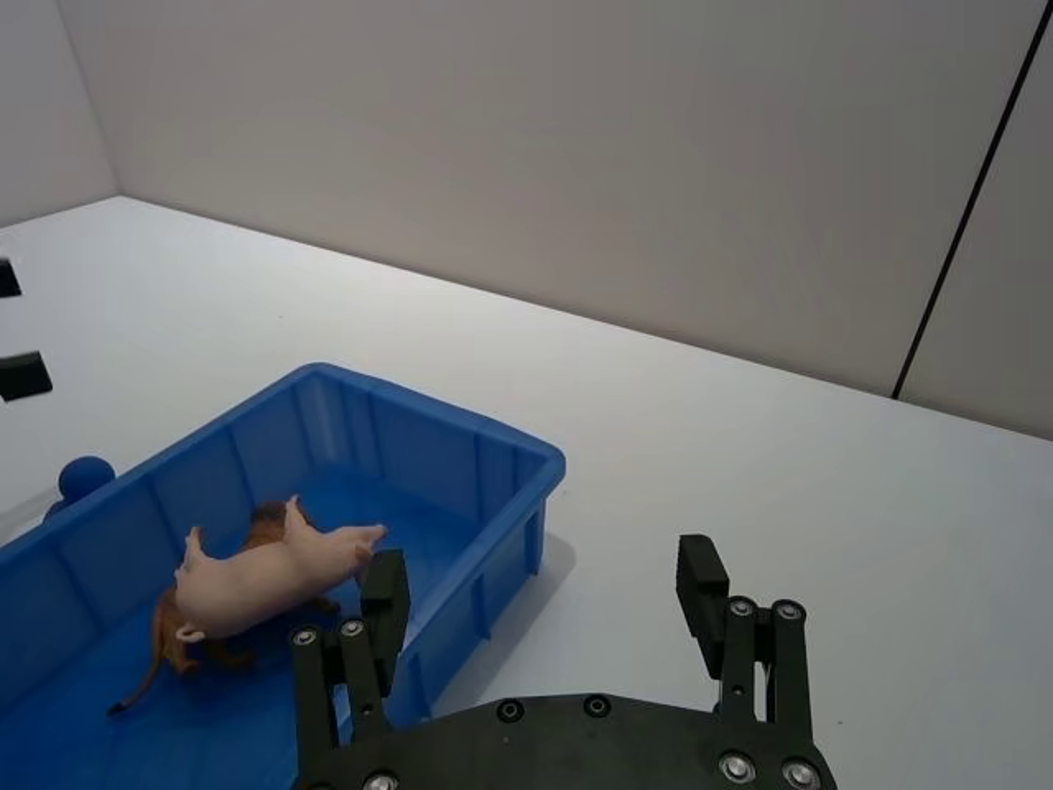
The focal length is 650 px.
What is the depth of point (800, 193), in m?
0.46
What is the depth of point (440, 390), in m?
0.50
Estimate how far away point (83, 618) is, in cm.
30.2
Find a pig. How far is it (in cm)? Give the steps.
Position in the image: (224, 596)
Edges: (177, 592), (386, 529)
Apparent size = sqrt((386 - 177)^2 + (592 - 529)^2) = 218 px
Physical size ≈ 9.5 cm
Distance = focal length * physical size / apparent size = 650 * 9.5 / 218 = 28.3 cm
